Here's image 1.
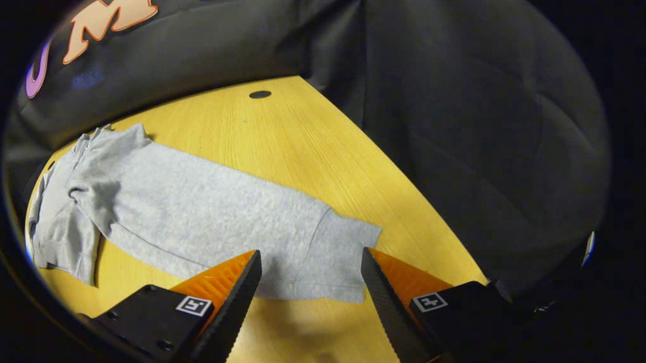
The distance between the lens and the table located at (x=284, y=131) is thirty-five centimetres.
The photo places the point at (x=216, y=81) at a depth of fifty-one centimetres.
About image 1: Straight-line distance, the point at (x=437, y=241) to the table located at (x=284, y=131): thirty-one centimetres.
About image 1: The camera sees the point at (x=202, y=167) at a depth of twenty-six centimetres.
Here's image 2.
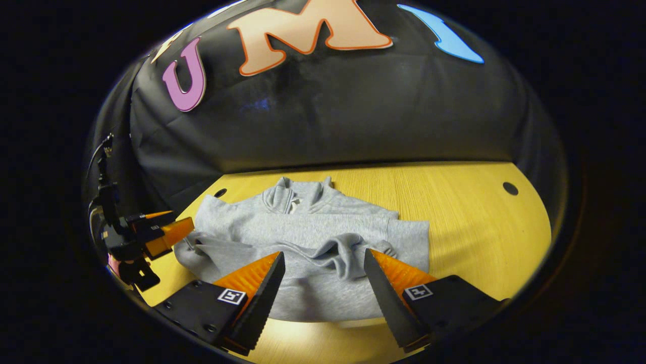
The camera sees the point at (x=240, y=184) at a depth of forty-nine centimetres.
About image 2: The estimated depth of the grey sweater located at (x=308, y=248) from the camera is twenty-two centimetres.
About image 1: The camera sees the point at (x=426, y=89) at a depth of fifty-three centimetres.
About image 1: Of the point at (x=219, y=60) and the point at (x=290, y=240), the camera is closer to the point at (x=290, y=240).
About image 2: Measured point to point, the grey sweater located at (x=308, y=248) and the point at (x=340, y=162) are twenty-nine centimetres apart.
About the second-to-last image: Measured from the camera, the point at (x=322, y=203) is twenty-three centimetres away.
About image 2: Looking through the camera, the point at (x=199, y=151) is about forty-six centimetres away.
